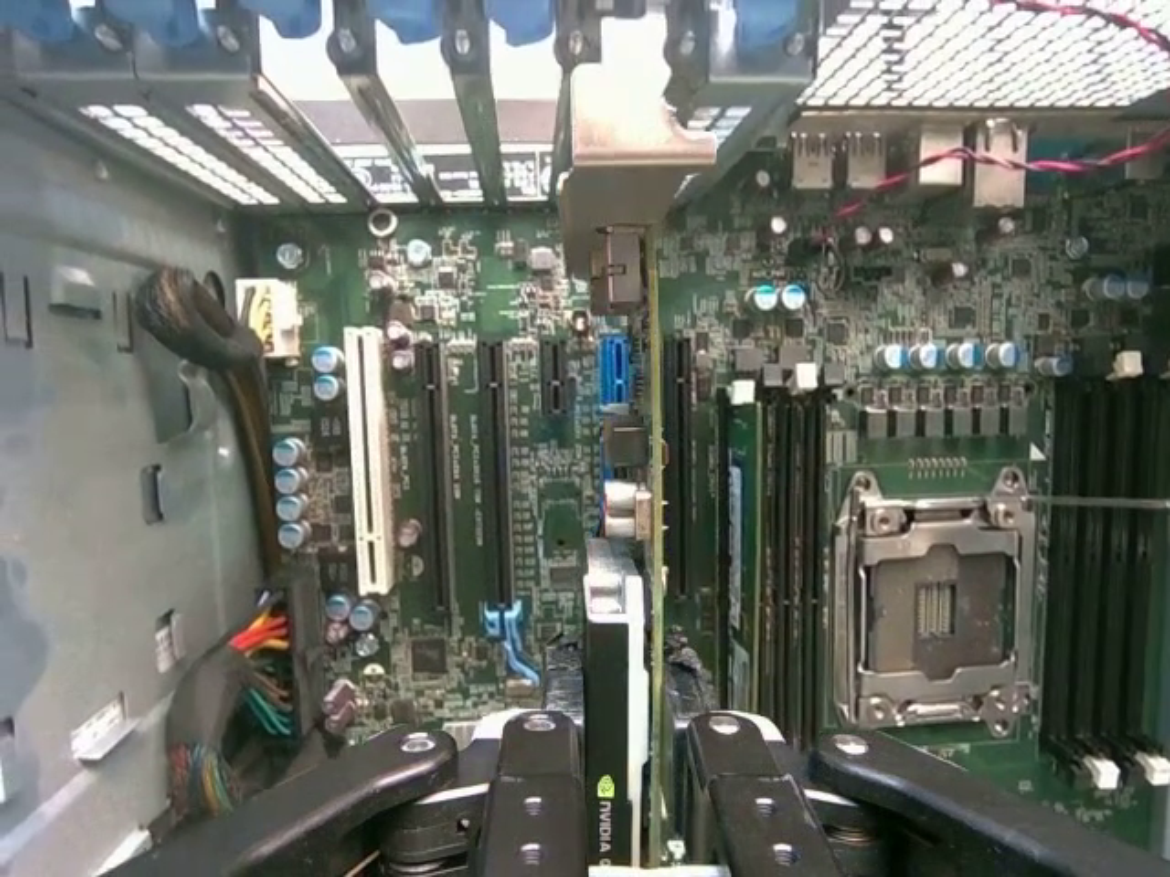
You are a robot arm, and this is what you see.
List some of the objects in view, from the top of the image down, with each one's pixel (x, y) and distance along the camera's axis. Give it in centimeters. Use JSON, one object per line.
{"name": "black cable bundle", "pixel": [178, 309], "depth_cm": 17.3}
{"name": "white pci slot", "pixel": [362, 348], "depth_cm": 22.5}
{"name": "black pcie slot", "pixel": [677, 355], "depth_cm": 23.9}
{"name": "blue capacitor", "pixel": [329, 359], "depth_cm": 23.0}
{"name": "blue capacitor", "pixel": [328, 388], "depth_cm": 23.0}
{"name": "green computer motherboard", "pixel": [871, 419], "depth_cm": 24.6}
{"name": "black pcie slot", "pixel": [434, 443], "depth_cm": 23.9}
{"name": "black pcie slot", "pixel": [494, 450], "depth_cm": 24.2}
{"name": "blue capacitor", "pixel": [287, 452], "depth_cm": 23.1}
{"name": "blue capacitor", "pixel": [287, 481], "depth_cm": 23.2}
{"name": "blue capacitor", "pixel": [289, 508], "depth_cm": 23.3}
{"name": "blue capacitor", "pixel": [291, 536], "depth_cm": 23.4}
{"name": "silver cpu socket", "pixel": [935, 598], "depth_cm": 26.0}
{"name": "blue capacitor", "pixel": [339, 605], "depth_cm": 23.9}
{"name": "blue capacitor", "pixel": [364, 616], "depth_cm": 23.9}

